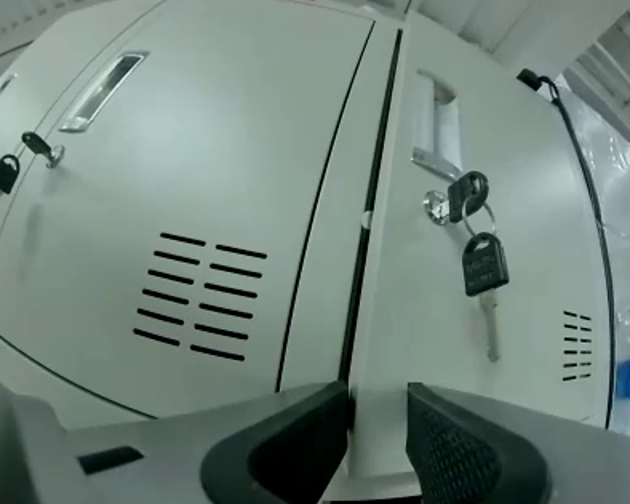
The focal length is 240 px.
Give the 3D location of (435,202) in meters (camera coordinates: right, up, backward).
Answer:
(0.069, 0.030, -0.128)

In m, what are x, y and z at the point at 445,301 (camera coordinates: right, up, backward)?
(0.070, -0.027, -0.117)

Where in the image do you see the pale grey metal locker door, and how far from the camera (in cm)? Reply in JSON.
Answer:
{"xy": [502, 164], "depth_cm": 15.1}

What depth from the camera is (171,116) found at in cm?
16.3

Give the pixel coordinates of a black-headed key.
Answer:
(482, 266)

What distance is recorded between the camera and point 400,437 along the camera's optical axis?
0.313ft

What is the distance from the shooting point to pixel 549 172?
16.6cm

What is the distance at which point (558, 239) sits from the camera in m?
0.141

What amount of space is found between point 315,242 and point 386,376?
81mm

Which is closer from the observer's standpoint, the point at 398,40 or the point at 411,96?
the point at 411,96

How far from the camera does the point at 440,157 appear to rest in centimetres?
13.6

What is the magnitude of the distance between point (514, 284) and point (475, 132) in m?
0.123

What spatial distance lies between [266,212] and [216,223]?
29 mm

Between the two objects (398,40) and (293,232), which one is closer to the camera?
(293,232)

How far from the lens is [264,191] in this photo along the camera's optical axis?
14.8cm

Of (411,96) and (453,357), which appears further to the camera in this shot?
(411,96)

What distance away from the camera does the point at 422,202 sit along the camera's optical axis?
12.8 centimetres

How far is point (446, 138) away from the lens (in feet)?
0.469

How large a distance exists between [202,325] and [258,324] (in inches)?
1.17
